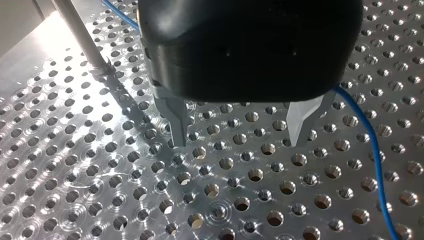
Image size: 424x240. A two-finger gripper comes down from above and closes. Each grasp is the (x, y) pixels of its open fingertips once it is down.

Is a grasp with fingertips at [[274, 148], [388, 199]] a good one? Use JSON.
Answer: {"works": false, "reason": "misses"}

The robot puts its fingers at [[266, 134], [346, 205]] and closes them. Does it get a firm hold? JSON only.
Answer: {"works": false, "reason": "misses"}

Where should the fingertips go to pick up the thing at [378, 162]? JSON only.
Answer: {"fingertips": [[320, 170], [389, 105]]}

